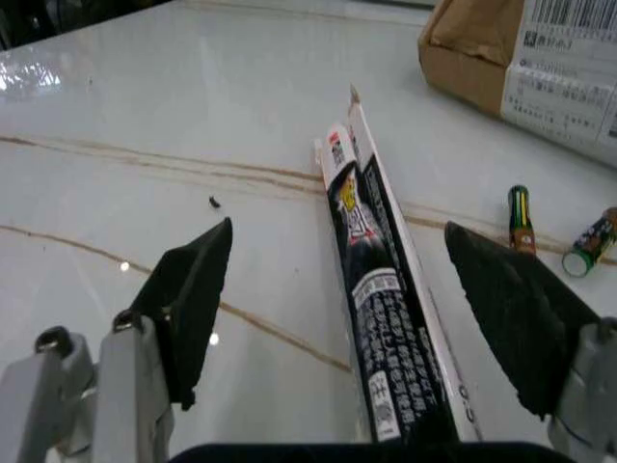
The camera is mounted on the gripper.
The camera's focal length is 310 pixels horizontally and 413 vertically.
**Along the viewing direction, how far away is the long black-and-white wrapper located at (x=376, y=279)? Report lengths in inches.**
4.5 in.

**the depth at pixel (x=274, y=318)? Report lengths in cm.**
14.0 cm.

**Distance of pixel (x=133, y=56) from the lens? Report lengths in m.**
0.389 m.

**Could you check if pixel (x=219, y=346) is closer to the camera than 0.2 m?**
Yes.

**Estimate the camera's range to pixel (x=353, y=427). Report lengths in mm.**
110 mm.

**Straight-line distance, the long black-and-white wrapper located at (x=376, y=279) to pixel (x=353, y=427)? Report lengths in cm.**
4.0 cm.

